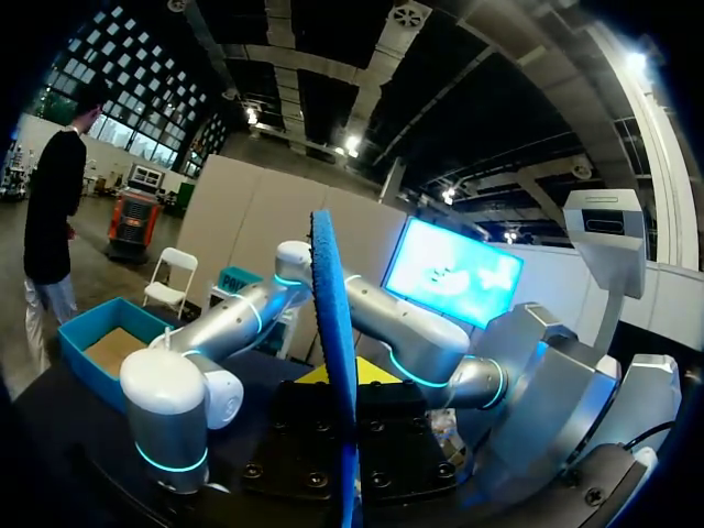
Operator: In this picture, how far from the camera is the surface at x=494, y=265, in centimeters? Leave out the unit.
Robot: 159.0
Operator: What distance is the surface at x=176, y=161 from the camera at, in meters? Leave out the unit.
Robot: 4.956
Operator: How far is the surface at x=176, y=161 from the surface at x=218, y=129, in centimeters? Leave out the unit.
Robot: 181.9
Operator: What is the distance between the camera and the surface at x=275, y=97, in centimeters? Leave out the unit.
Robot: 476.8
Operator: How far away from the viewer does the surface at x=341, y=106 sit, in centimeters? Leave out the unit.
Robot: 451.5
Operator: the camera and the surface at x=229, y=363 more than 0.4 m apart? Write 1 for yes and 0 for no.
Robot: 1
